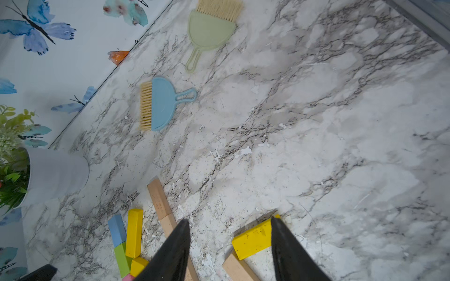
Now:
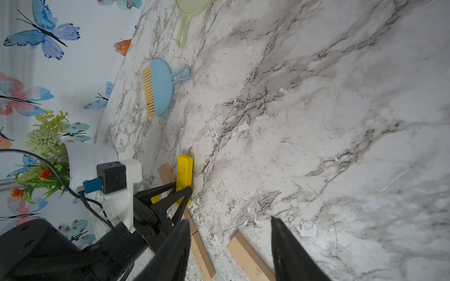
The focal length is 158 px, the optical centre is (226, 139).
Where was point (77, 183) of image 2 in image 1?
[34, 197]
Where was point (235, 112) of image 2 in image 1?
[239, 137]
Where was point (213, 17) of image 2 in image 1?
[224, 56]
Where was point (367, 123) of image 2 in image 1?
[343, 158]
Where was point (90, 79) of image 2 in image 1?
[70, 81]
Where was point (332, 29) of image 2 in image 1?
[320, 88]
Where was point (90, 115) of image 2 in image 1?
[56, 118]
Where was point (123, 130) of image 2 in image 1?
[102, 139]
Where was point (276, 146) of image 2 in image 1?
[275, 170]
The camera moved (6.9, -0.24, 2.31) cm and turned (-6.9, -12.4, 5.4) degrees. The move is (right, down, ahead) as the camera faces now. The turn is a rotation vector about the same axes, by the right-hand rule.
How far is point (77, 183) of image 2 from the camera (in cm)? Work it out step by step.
Match in image 1: (34, 197)
Lens distortion: small
With the camera's turn undone = (34, 197) rotated by (6.9, 12.4, -5.4) degrees = (110, 180)
Parallax in x = 110 - 77 = 33 px
Pixels from centre = 110 - 226 = -116 px
Depth = (focal length · move right - pixels from centre · move ahead) / parallax = (158 · 6.9 - (-116) · 2.31) / 33 = (1090.2 - (-267.96)) / 33 = 1358.16 / 33 = 41.2 cm
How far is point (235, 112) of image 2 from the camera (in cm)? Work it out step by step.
Match in image 1: (239, 137)
Lens distortion: small
With the camera's turn undone = (239, 137) rotated by (6.9, 12.4, -5.4) degrees = (274, 114)
Parallax in x = 274 - 235 = 39 px
Pixels from centre = 274 - 226 = 48 px
Depth = (focal length · move right - pixels from centre · move ahead) / parallax = (158 · 6.9 - 48 · 2.31) / 39 = (1090.2 - 110.88) / 39 = 979.32 / 39 = 25.1 cm
